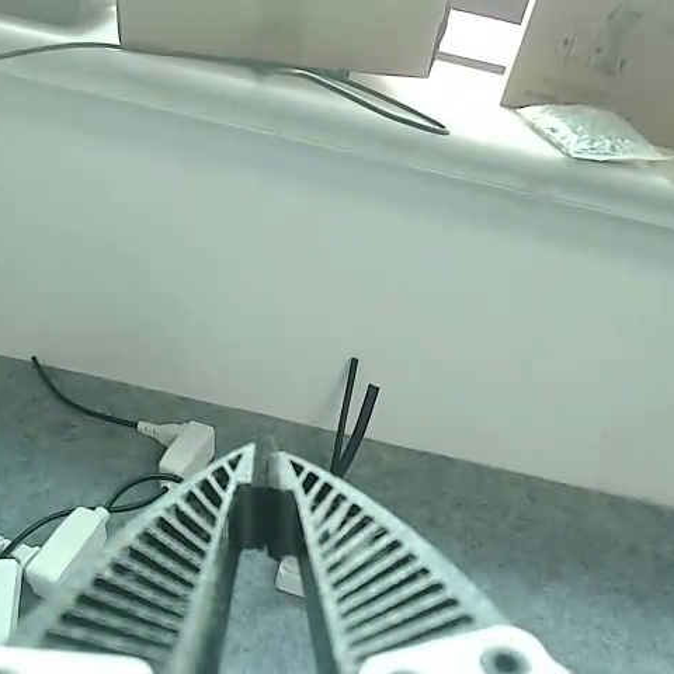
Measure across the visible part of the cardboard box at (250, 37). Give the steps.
Real size ≈ 18.2 cm
Edges: (121, 37), (441, 37)
Size in the image = 441 − 121 = 320 px
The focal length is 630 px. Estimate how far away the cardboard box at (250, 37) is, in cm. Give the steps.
Depth = focal length × real size ÷ size in the image = 630 × 18.2 ÷ 320 = 35.8 cm
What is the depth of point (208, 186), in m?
0.415
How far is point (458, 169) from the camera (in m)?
0.364
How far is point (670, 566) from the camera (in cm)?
47.3
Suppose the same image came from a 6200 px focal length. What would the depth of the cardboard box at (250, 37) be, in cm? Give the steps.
Depth = focal length × real size ÷ size in the image = 6200 × 18.2 ÷ 320 = 352.6 cm
